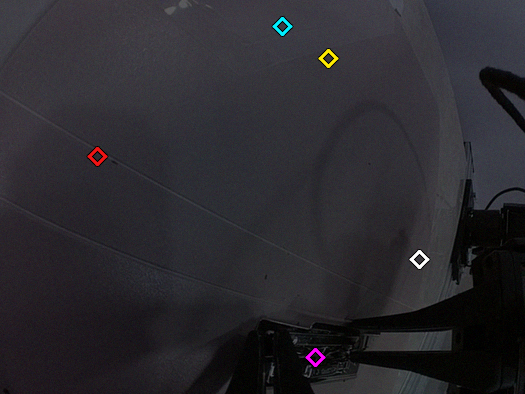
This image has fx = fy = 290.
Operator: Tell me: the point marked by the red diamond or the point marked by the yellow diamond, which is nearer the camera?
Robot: point marked by the red diamond
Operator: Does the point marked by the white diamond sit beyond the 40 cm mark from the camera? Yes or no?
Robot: no
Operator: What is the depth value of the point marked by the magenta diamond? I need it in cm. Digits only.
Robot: 11.8
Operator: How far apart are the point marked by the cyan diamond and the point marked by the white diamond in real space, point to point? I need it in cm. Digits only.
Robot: 21.9
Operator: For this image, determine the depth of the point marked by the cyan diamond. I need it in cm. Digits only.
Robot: 10.1
